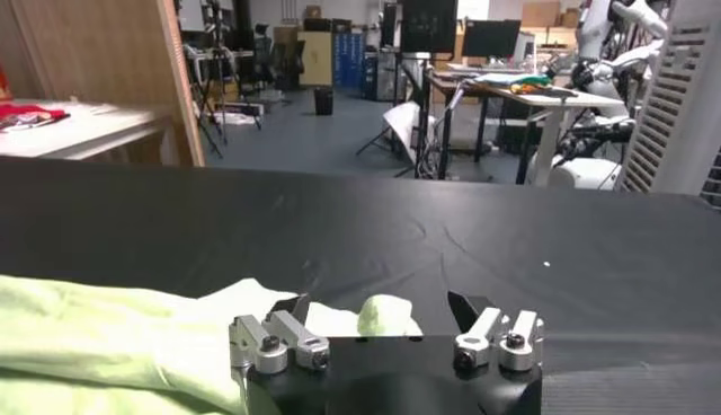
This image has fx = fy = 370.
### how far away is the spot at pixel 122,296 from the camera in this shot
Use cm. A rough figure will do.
29cm

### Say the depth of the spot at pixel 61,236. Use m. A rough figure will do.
0.41m

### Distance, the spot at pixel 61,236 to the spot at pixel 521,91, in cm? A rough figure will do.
153cm

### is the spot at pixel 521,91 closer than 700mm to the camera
No

